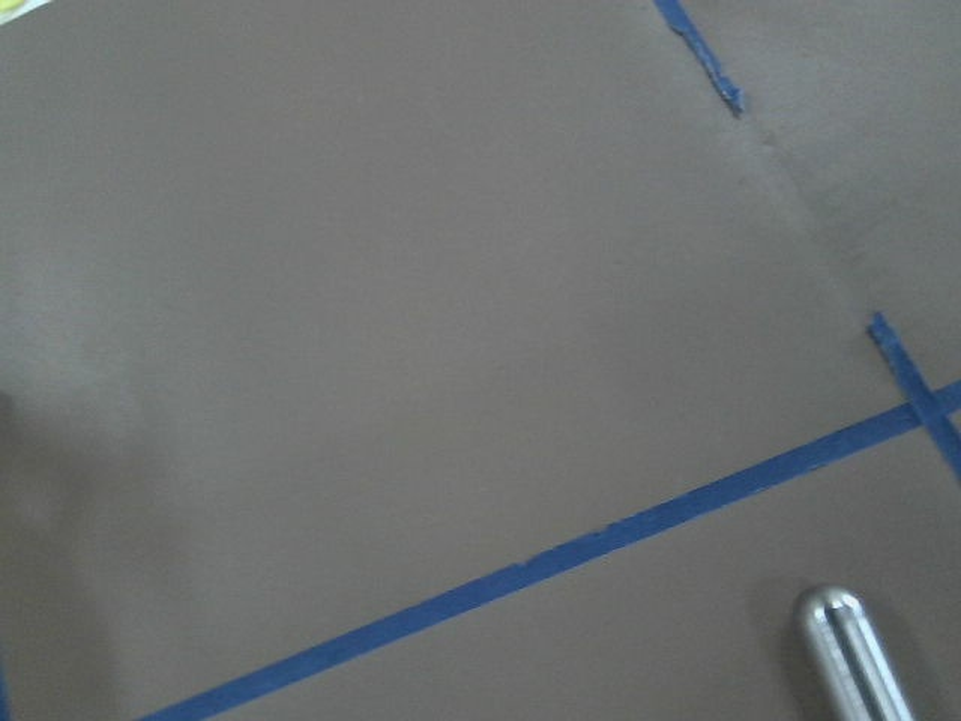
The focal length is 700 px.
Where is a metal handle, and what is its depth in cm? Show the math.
Position in the image: (843, 639)
Edges: (820, 673), (882, 646)
Apparent size = sqrt((882 - 820)^2 + (673 - 646)^2) = 68 px
Real size ≈ 2.3 cm
Depth = focal length * real size / apparent size = 700 * 2.3 / 68 = 23.7 cm
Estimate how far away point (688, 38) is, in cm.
32.8
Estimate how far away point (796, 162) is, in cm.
30.2
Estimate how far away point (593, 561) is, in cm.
27.1
